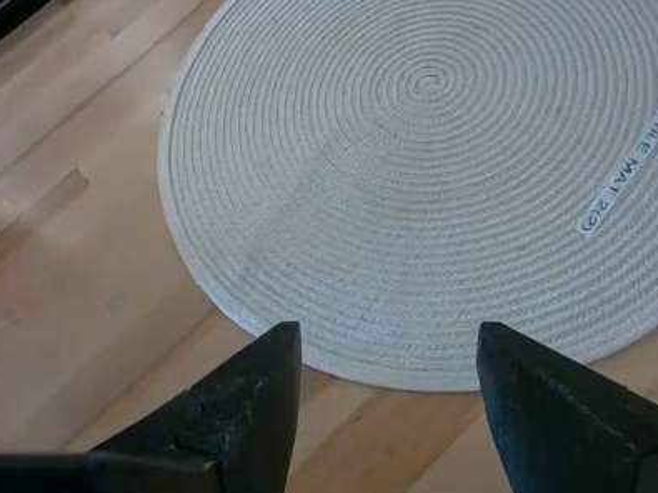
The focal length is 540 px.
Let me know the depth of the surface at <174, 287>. 32.6 cm
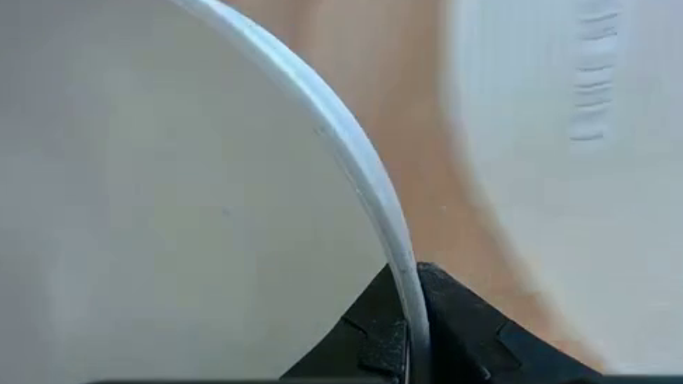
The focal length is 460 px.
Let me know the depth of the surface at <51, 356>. 14.0 cm
